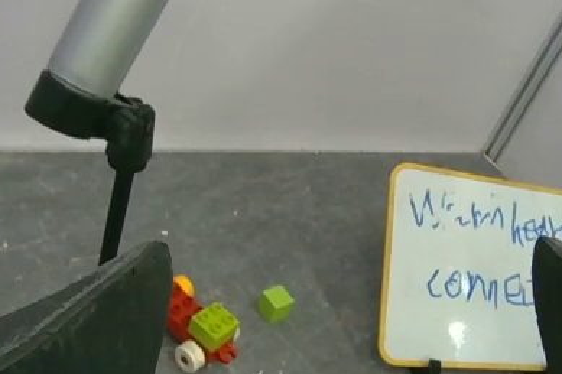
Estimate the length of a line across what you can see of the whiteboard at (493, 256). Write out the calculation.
True span ~ 21.1 cm
Edge pixels: (485, 368), (499, 179)
Span in pixels = sqrt((499 - 485)**2 + (368 - 179)**2) = 190 px
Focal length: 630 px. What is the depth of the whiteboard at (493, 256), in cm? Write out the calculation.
Distance from the camera = focal length * true span / span in pixels = 630 * 21.1 / 190 = 70.0 cm
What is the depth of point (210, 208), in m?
0.758
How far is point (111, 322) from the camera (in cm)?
11.3
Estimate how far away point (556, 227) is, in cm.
74.7
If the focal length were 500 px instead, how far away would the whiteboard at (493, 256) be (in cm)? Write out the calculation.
Distance from the camera = focal length * true span / span in pixels = 500 * 21.1 / 190 = 55.5 cm
